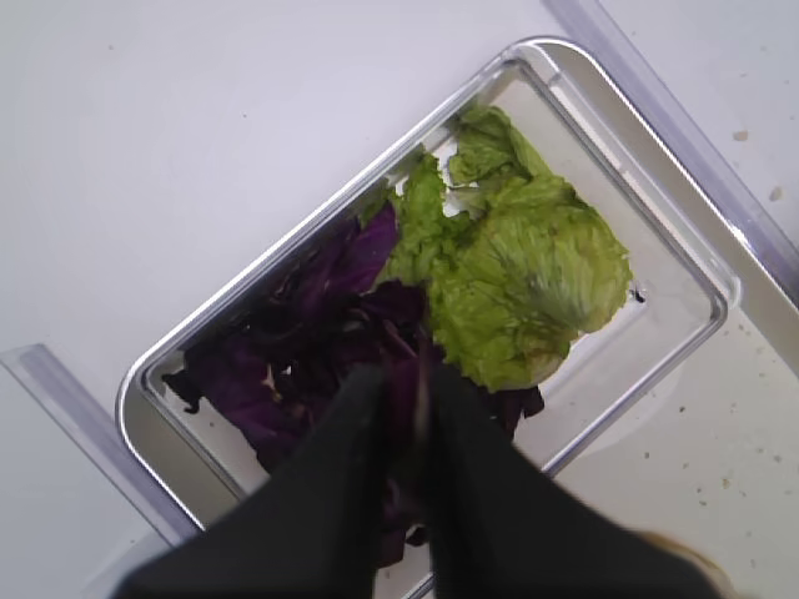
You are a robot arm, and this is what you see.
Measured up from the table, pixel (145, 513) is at 0.0 centimetres.
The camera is 27.6 centimetres above the table.
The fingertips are 15.6 centimetres off the table.
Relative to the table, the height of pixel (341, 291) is 1.8 centimetres.
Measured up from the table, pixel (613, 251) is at 2.3 centimetres.
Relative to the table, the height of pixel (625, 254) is 2.2 centimetres.
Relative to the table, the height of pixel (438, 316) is 2.3 centimetres.
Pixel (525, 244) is 1.5 centimetres above the table.
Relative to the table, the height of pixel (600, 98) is 1.8 centimetres.
